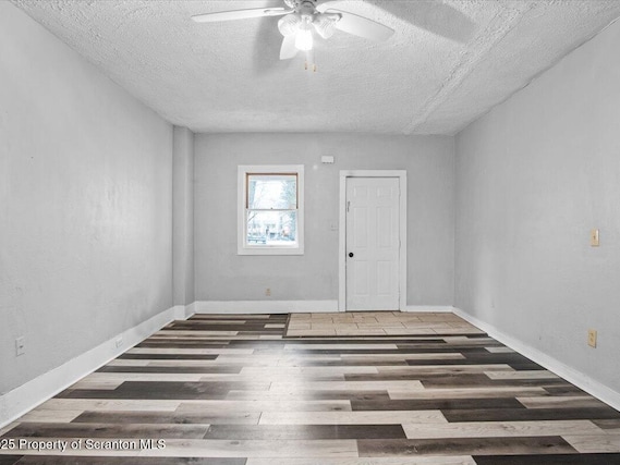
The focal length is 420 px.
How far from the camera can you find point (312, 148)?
6.26 metres

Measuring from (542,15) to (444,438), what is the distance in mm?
2773

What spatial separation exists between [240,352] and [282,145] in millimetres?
3258

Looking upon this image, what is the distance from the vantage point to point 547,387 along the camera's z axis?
3154 mm

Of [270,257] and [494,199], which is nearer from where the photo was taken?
[494,199]

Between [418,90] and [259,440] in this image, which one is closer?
[259,440]

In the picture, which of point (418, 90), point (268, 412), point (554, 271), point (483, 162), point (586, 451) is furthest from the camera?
point (483, 162)

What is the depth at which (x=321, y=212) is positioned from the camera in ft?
20.6

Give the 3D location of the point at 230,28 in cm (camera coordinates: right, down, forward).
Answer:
(-57, -147, 306)

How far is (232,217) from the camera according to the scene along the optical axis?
20.5 feet

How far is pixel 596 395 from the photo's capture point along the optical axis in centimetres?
294

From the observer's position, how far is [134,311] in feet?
14.9

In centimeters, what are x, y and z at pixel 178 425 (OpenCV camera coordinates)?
(-80, 118, 260)

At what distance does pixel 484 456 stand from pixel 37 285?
9.98 ft

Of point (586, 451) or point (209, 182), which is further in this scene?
point (209, 182)

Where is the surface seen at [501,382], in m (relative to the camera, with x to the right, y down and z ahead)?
(1.51, 1.18, 3.26)

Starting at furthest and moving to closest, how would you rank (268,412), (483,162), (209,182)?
(209,182)
(483,162)
(268,412)

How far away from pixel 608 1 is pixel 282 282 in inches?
192

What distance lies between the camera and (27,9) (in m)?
2.82

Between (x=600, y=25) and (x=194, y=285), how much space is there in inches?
217

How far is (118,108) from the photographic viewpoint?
4.21 metres

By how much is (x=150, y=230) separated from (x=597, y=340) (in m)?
4.50

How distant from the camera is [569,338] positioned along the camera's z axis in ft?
10.9
